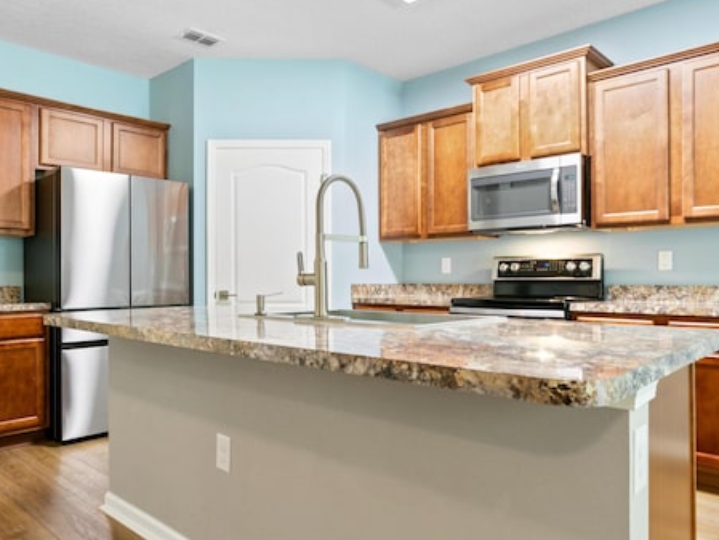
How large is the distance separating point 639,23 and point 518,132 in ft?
3.30

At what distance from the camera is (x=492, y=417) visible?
124 cm

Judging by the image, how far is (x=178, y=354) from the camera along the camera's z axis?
6.84 ft

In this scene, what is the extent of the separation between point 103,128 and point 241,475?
10.9 ft

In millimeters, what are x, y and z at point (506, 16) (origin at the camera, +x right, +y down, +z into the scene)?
(965, -1661, 3796)

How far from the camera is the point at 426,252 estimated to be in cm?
484

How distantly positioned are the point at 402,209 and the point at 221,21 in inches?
74.8

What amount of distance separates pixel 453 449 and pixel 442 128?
343 cm

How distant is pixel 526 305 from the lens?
355cm

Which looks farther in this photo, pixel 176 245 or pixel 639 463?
pixel 176 245

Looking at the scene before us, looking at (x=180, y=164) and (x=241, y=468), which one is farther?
(x=180, y=164)

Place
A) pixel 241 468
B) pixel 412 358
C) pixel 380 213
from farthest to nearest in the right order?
pixel 380 213 > pixel 241 468 > pixel 412 358

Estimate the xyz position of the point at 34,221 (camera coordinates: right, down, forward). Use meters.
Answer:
(-2.25, -0.33, 3.88)

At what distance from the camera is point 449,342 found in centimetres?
130

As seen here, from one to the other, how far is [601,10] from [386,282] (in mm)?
2465

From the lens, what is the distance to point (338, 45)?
425 cm

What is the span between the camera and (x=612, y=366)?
3.27 ft

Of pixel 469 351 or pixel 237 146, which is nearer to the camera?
pixel 469 351

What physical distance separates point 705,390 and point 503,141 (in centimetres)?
195

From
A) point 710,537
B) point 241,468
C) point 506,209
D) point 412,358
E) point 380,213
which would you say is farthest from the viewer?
point 380,213

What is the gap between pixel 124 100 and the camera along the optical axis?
4.71m

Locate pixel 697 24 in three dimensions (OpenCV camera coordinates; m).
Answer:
(2.03, -1.47, 3.50)

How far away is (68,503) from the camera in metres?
2.59
